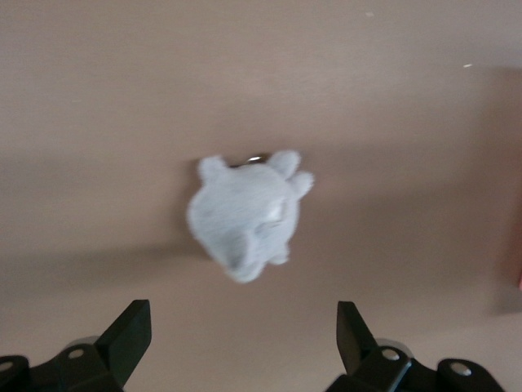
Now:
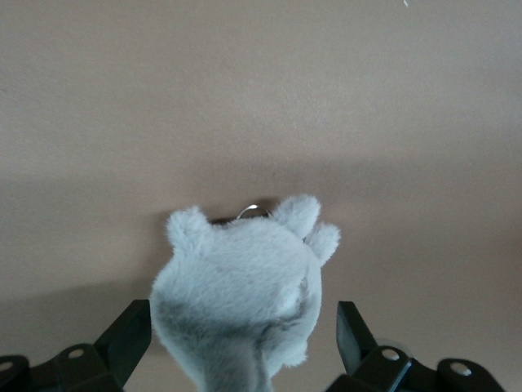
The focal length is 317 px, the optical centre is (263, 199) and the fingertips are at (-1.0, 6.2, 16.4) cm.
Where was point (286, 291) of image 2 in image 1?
[274, 205]
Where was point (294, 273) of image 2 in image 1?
[279, 195]
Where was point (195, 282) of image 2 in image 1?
[218, 198]
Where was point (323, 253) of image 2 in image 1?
[299, 190]
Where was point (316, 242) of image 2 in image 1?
[295, 182]
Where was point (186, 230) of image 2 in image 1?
[212, 169]
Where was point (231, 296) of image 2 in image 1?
[240, 206]
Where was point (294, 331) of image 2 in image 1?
[277, 229]
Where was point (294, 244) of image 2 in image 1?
[280, 180]
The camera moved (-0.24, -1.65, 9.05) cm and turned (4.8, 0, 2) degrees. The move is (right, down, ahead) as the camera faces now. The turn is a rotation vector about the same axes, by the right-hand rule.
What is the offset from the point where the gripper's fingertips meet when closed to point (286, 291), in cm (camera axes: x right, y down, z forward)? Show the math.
Same point in image 1: (274, 205)
Lens distortion: small
Corrected for the turn = (274, 205) rotated by (-4.8, 0, -2) degrees = (275, 231)
Disparity in y = 231 - 291 = -60 px
Pixels from centre = 231 - 199 = 32 px
Depth = (focal length * move down - pixels from centre * move ahead) / disparity = (317 * (-1.65) - 32 * 9.05) / (-60) = (-523.05 - 289.6) / (-60) = -812.65 / (-60) = 13.5 cm
Right of the camera = (x - centre x) * depth / focal length = (286 - 263) * 13.5 / 317 = 1.0 cm
Down from the camera = (y - centre y) * depth / focal length = (291 - 199) * 13.5 / 317 = 3.9 cm
From the fingertips = (right, down, depth) - fingertips = (1.0, 3.9, 13.5) - (-1.0, 6.2, 16.4) = (2.0, -2.3, -2.9) cm
Between the fingers? no
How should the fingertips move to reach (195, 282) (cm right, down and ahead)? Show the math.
Same point in image 1: (218, 198)
Lens distortion: small
Corrected for the turn = (218, 198) rotated by (-4.8, 0, -2) degrees = (218, 226)
Disparity in y = 226 - 282 = -56 px
Pixels from centre = 226 - 199 = 27 px
Depth = (focal length * move down - pixels from centre * move ahead) / disparity = (317 * (-1.65) - 27 * 9.05) / (-56) = (-523.05 - 244.35) / (-56) = -767.4 / (-56) = 13.7 cm
Right of the camera = (x - centre x) * depth / focal length = (195 - 263) * 13.7 / 317 = -2.9 cm
Down from the camera = (y - centre y) * depth / focal length = (282 - 199) * 13.7 / 317 = 3.6 cm
From the fingertips = (right, down, depth) - fingertips = (-2.9, 3.6, 13.7) - (-1.0, 6.2, 16.4) = (-1.9, -2.6, -2.7) cm
Between the fingers? no
